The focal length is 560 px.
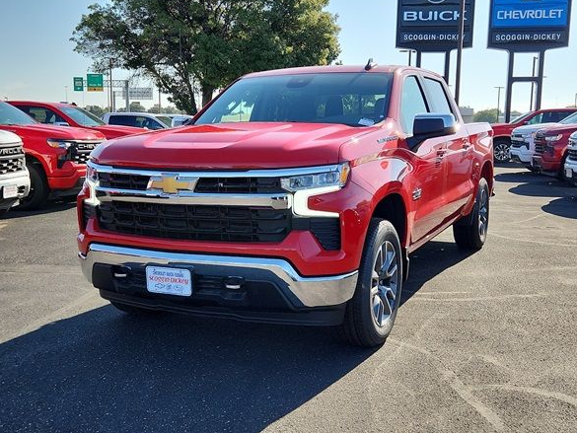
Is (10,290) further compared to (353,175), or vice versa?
(10,290)

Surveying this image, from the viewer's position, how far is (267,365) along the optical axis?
351cm

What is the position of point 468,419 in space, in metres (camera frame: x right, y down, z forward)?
(0.92, 1.03, 2.85)

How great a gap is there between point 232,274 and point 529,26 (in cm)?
2657

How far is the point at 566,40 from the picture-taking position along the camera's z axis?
25266mm

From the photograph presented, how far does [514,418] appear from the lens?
286 centimetres

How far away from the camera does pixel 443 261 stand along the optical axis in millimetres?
6092

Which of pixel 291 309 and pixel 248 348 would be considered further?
pixel 248 348

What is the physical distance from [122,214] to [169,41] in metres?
30.8

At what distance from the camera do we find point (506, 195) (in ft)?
38.2

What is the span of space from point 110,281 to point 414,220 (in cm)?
224

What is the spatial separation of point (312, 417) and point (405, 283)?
2598 millimetres

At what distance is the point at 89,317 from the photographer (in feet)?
14.3

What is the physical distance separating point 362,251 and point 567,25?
26.6 m

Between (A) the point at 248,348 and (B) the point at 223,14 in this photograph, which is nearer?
(A) the point at 248,348

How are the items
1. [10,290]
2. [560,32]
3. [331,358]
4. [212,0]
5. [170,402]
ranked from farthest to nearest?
1. [212,0]
2. [560,32]
3. [10,290]
4. [331,358]
5. [170,402]

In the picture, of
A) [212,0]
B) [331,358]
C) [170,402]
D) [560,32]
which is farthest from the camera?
[212,0]

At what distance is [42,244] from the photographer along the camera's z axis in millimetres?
6830

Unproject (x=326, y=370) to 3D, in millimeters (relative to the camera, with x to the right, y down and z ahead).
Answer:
(235, 942, 3426)

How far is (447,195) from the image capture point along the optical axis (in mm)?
5114

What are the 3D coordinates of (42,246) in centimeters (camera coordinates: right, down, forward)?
(-297, 36, 672)

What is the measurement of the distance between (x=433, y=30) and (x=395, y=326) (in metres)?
25.7

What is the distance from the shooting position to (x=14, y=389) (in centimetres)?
320
